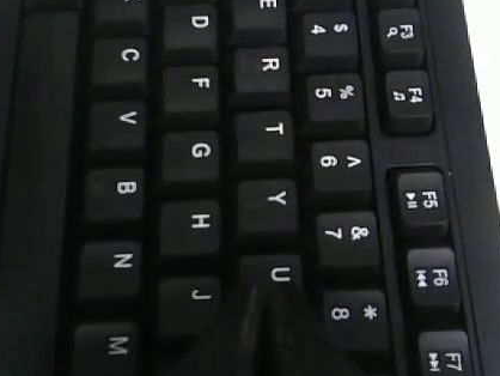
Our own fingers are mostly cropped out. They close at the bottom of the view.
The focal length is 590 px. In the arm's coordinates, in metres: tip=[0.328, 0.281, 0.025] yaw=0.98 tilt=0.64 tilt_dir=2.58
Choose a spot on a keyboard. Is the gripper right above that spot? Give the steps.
Keyboard: pixel (194, 114)
Spot straight below the gripper: (263, 359)
Gap right in the picture ≈ -0.019 m
Gap up in the picture ≈ 0.062 m
Picture right, in the arm's axes = (cos(yaw), sin(yaw)) = (cos(0.98), sin(0.98)) = (0.557, 0.830)
Picture up, in the arm's axes = (-sin(yaw), cos(yaw)) = (-0.830, 0.557)
Move = gap right × picture right + gap up × picture up = -0.019 × (0.557, 0.830) + 0.062 × (-0.830, 0.557) = (-0.062, 0.019) m
Goal = tip + move = (0.328, 0.281) + (-0.062, 0.019) = (0.266, 0.300) m
Distance to move = √((-0.062)² + 0.019²) = 0.065 m
Lined up (within 0.02 m)? 0.065 ≥ 0.02, so no
